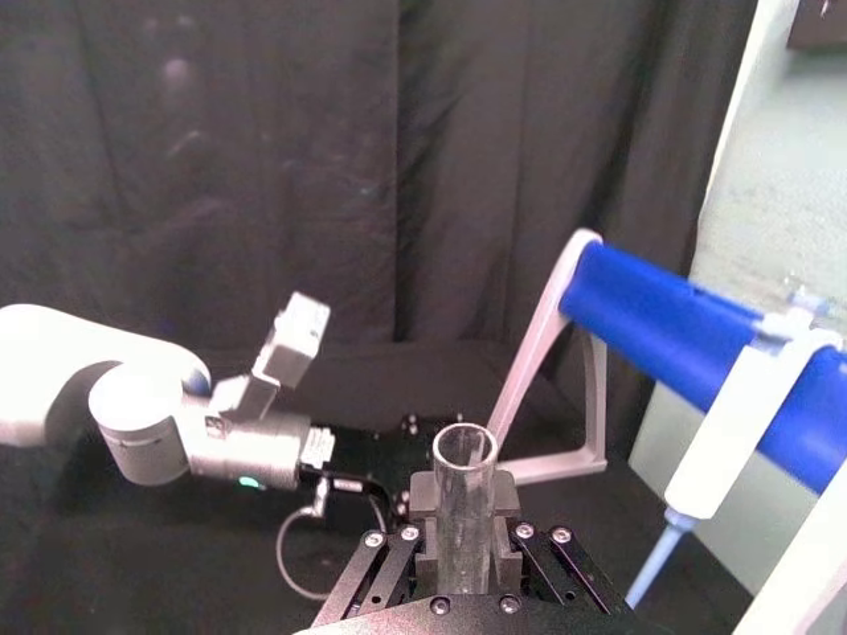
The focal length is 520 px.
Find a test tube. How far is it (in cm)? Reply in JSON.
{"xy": [463, 446], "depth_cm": 14.1}
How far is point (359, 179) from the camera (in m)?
0.74
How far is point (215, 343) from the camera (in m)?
0.81
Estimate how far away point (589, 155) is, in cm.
79.4
